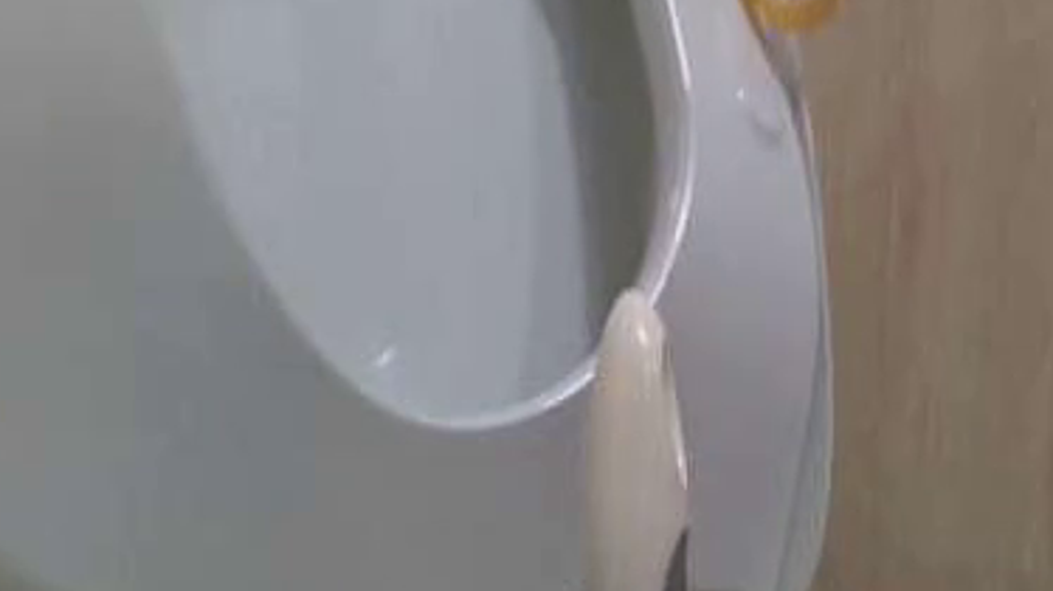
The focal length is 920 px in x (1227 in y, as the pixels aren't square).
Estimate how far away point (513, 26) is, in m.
0.373
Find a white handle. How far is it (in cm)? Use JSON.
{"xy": [634, 465], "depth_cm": 18.8}
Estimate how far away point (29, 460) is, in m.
0.196
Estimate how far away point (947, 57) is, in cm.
69.2
